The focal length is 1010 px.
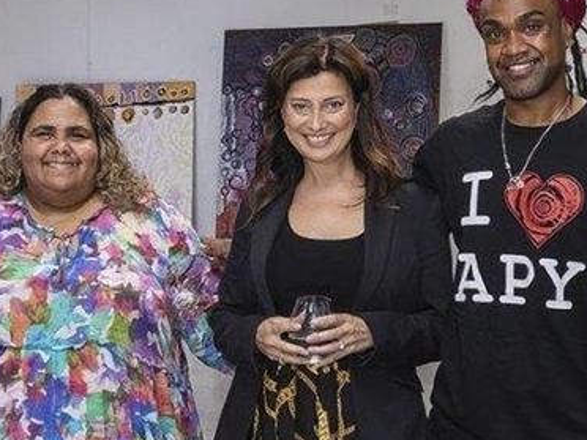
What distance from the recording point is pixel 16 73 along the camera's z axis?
8244mm

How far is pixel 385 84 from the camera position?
294 inches

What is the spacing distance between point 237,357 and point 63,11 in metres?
6.69

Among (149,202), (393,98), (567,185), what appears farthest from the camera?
(393,98)

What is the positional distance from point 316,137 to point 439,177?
256 millimetres

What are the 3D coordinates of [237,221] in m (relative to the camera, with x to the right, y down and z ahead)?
(-0.12, 0.00, 2.18)

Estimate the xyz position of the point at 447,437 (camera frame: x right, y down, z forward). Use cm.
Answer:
(30, 42, 199)

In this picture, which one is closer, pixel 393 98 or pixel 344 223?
pixel 344 223

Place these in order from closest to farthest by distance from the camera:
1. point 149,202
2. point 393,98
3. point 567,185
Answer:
point 567,185 → point 149,202 → point 393,98

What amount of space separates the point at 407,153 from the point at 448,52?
31.8 inches

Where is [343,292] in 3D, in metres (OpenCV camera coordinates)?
(0.10, 0.14, 2.01)

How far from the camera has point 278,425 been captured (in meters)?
2.02

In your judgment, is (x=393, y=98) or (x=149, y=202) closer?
(x=149, y=202)

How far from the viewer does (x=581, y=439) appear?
6.20 feet

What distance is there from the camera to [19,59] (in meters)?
8.24

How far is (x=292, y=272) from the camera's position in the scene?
79.9 inches

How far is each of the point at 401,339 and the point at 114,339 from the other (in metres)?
0.59

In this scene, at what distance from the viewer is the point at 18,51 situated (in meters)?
8.24

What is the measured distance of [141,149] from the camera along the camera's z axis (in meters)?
8.01

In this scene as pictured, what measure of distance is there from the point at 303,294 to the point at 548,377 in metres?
0.49

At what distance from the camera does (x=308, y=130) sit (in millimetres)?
2052

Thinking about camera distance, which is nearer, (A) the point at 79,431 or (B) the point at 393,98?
(A) the point at 79,431

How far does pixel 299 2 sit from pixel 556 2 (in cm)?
598
